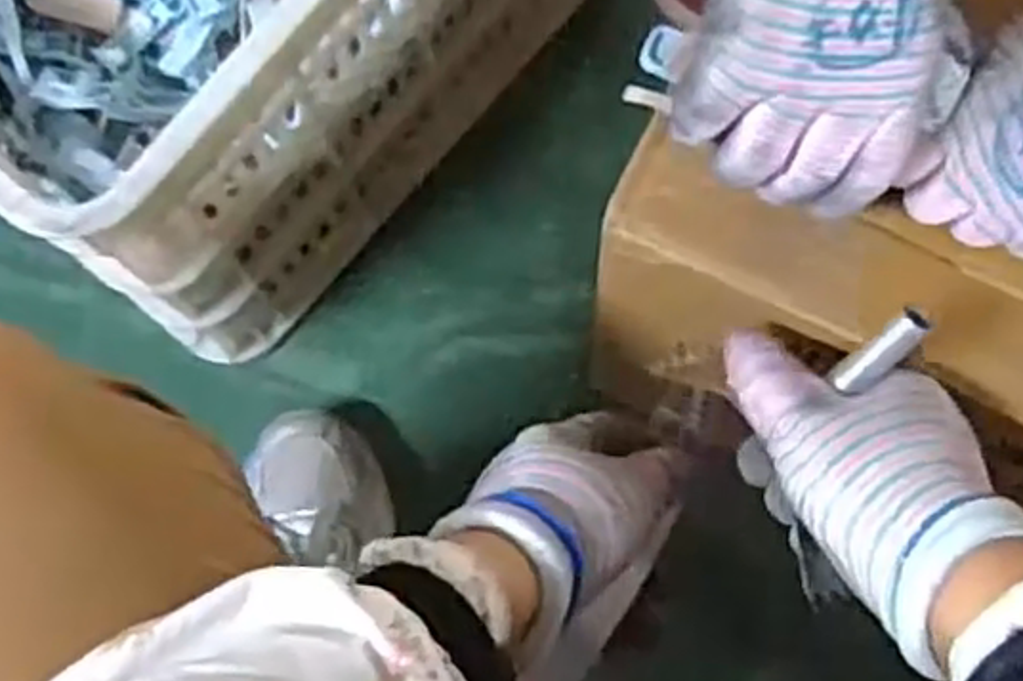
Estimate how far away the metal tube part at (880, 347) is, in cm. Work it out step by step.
Opposite edges: (836, 391), (928, 318)
Actual span: about 4.5 cm
Span in pixels = sqrt((928 - 836)^2 + (391 - 318)^2) = 117 px
Focal length: about 1240 px
Depth = focal length * actual span / span in pixels = 1240 * 4.5 / 117 = 47.7 cm
